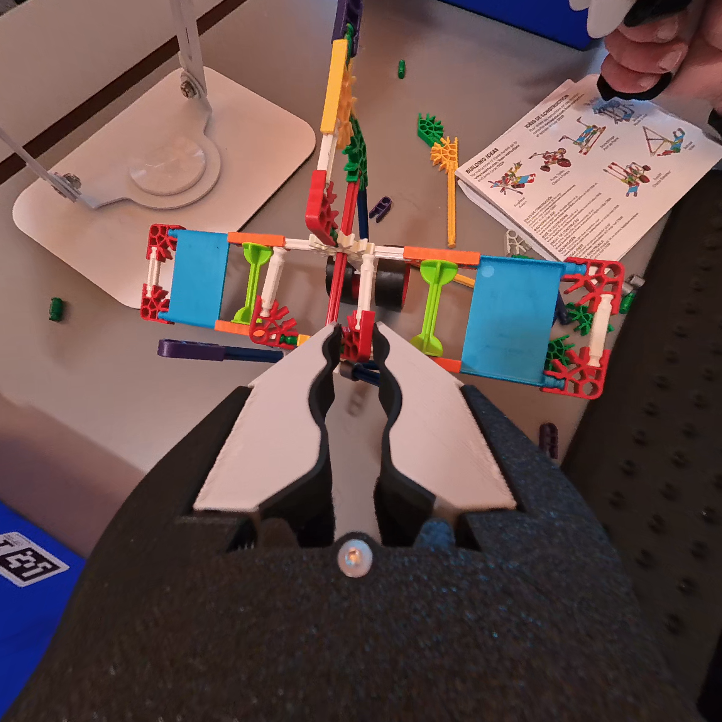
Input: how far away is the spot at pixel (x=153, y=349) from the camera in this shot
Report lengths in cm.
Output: Roughly 23.1 cm
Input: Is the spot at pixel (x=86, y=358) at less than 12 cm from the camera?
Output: No
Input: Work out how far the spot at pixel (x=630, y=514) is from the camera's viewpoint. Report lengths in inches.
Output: Roughly 7.4 in
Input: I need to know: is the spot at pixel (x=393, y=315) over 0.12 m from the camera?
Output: Yes
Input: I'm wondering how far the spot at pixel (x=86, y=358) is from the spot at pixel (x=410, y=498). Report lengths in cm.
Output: Roughly 26.6 cm
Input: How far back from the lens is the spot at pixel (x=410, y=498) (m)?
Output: Roughly 0.070 m
